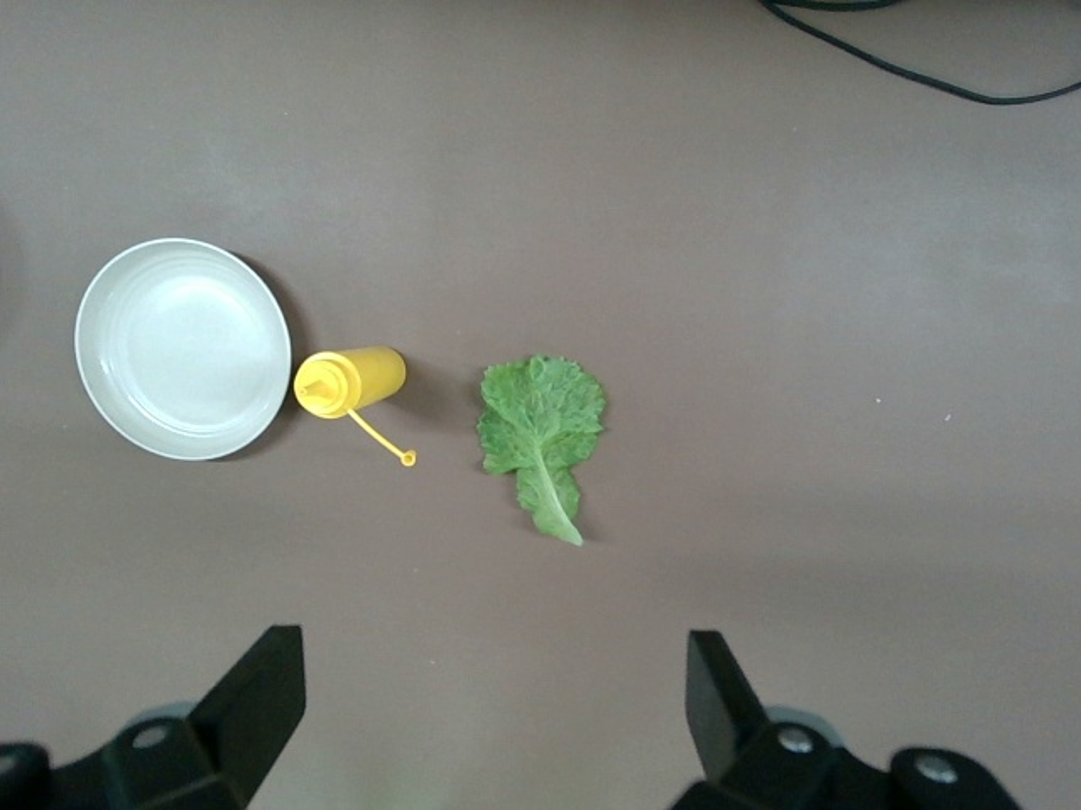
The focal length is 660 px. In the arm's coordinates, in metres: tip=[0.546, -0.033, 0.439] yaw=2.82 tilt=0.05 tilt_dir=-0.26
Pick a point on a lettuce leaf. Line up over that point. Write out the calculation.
Lettuce leaf: at (537, 426)
Where the gripper would land: (551, 418)
Offset right in the image ≈ -0.012 m
Offset up in the image ≈ -0.007 m
Image right, in the arm's axes = (cos(yaw), sin(yaw)) = (cos(2.82), sin(2.82)) = (-0.949, 0.316)
Image up, in the arm's axes = (-sin(yaw), cos(yaw)) = (-0.316, -0.949)
Move = offset right * image right + offset up * image up = -0.012 * (-0.949, 0.316) + (-0.007) * (-0.316, -0.949) = (0.014, 0.003) m
Target = tip + move = (0.546, -0.033) + (0.014, 0.003) = (0.560, -0.030) m
Distance to move = sqrt(0.014^2 + 0.003^2) = 0.014 m
Lined up before the move (within 0.02 m)? 0.014 < 0.02, so yes
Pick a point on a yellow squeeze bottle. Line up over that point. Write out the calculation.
Yellow squeeze bottle: at (335, 383)
Where the gripper would land: (551, 418)
Offset right in the image ≈ -0.149 m
Offset up in the image ≈ 0.042 m
Image right, in the arm's axes = (cos(yaw), sin(yaw)) = (cos(2.82), sin(2.82)) = (-0.949, 0.316)
Image up, in the arm's axes = (-sin(yaw), cos(yaw)) = (-0.316, -0.949)
Move = offset right * image right + offset up * image up = -0.149 * (-0.949, 0.316) + 0.042 * (-0.316, -0.949) = (0.128, -0.087) m
Target = tip + move = (0.546, -0.033) + (0.128, -0.087) = (0.674, -0.120) m
Distance to move = sqrt(0.128^2 + (-0.087)^2) = 0.155 m
Lined up before the move (within 0.02 m)? 0.155 >= 0.02, so no
